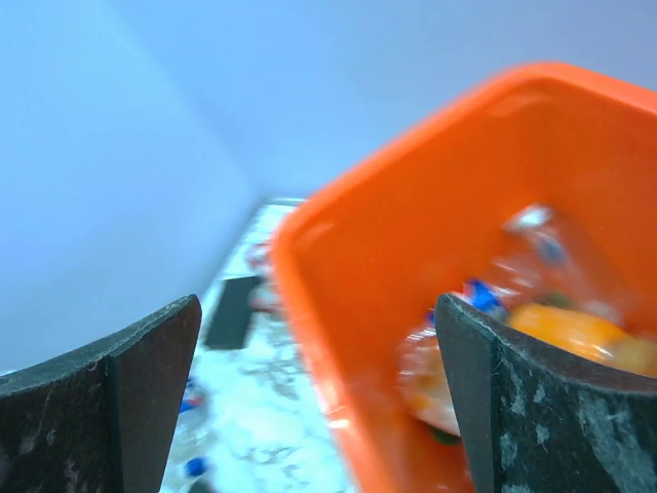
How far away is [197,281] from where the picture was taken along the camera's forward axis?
0.97 meters

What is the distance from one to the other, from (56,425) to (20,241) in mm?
769

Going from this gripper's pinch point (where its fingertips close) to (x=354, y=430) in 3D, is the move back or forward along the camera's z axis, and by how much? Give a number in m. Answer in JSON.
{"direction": "forward", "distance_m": 0.073}

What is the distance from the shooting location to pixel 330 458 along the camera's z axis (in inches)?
23.51

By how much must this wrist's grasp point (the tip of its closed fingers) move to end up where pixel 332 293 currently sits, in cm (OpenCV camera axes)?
(0.6, 2.2, 23.5)

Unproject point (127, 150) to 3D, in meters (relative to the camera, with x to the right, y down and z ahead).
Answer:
(-0.406, -0.197, 0.796)

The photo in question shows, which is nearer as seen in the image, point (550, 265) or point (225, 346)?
point (550, 265)

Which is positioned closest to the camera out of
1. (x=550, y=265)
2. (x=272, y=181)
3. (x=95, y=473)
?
(x=95, y=473)

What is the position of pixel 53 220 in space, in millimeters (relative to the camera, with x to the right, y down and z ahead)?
(-495, -52, 709)

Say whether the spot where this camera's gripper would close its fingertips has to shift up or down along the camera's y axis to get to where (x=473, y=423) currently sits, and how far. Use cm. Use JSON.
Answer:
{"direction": "down", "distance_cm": 2.8}

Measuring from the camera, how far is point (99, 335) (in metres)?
0.80

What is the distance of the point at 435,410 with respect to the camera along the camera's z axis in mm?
379

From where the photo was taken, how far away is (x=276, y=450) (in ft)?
2.10

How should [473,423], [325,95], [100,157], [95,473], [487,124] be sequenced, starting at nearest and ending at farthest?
[95,473]
[473,423]
[487,124]
[325,95]
[100,157]

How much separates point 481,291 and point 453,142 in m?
0.19

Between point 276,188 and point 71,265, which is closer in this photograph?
point 71,265

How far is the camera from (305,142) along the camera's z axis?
2.775 feet

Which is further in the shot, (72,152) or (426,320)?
(72,152)

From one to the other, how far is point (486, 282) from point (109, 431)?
1.487 ft

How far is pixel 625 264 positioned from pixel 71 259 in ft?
2.77

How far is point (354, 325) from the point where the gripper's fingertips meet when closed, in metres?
0.27

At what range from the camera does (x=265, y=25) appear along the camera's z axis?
64.2 centimetres

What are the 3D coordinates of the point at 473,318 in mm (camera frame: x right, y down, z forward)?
(39, 19, 111)

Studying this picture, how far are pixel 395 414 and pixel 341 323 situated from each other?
98 mm

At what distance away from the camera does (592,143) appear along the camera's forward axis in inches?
13.00

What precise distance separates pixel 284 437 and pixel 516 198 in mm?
501

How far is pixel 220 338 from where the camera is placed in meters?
0.81
